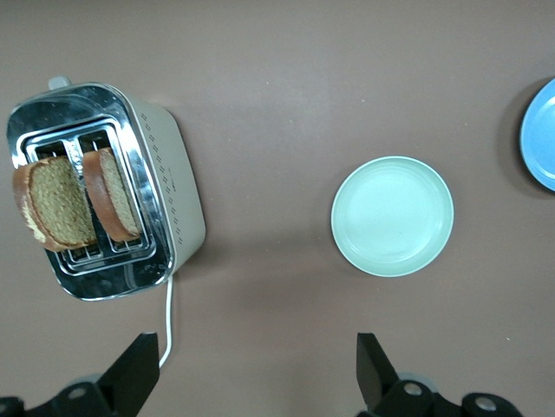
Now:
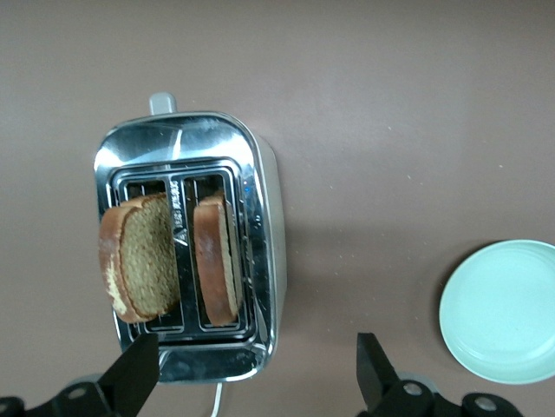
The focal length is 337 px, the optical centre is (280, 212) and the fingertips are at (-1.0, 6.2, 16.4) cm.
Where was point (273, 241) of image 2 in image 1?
[158, 175]
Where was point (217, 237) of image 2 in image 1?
[100, 171]
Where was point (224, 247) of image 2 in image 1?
[111, 181]
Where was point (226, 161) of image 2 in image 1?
[108, 118]
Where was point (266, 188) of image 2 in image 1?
[143, 134]
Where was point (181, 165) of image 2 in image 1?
[74, 127]
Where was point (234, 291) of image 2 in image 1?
[132, 217]
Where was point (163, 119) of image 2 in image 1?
[53, 94]
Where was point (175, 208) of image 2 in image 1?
[76, 160]
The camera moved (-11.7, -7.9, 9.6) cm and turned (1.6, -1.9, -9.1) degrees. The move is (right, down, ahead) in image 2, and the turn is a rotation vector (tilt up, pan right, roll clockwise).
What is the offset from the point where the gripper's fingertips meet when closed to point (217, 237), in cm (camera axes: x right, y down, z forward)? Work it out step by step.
Same point in image 1: (100, 171)
Lens distortion: small
Without the rotation = (100, 171) rotated by (-1.6, 1.9, 9.1) degrees = (123, 155)
Shift in x = 123 - 217 = -94 px
Pixels from centre = 123 - 280 = -157 px
Depth = (focal length × move right - pixels from centre × move ahead) / shift = (337 × (-11.7) - (-157) × 9.6) / (-94) = (-3942.9 - (-1507.2)) / (-94) = -2435.7 / (-94) = 25.9 cm
Right of the camera = (x - centre x) × depth / focal length = (217 - 280) × 25.9 / 337 = -4.8 cm
Down from the camera = (y - centre y) × depth / focal length = (237 - 212) × 25.9 / 337 = 1.9 cm
Offset = (right, down, depth) - fingertips = (-4.8, 1.9, 25.9) - (-1.0, 6.2, 16.4) = (-3.8, -4.3, 9.5) cm
Is that point where the fingertips would close? no
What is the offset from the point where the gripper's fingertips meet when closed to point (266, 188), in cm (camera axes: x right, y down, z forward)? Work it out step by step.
Same point in image 1: (143, 134)
Lens distortion: small
Without the rotation = (143, 134) rotated by (-1.6, 1.9, 9.1) degrees = (170, 125)
Shift in x = 170 - 266 = -96 px
Pixels from centre = 170 - 280 = -110 px
Depth = (focal length × move right - pixels from centre × move ahead) / shift = (337 × (-11.7) - (-110) × 9.6) / (-96) = (-3942.9 - (-1056)) / (-96) = -2886.9 / (-96) = 30.1 cm
Right of the camera = (x - centre x) × depth / focal length = (266 - 280) × 30.1 / 337 = -1.3 cm
Down from the camera = (y - centre y) × depth / focal length = (188 - 212) × 30.1 / 337 = -2.1 cm
Offset = (right, down, depth) - fingertips = (-1.3, -2.1, 30.1) - (-1.0, 6.2, 16.4) = (-0.3, -8.3, 13.7) cm
Is that point where the fingertips would close? no
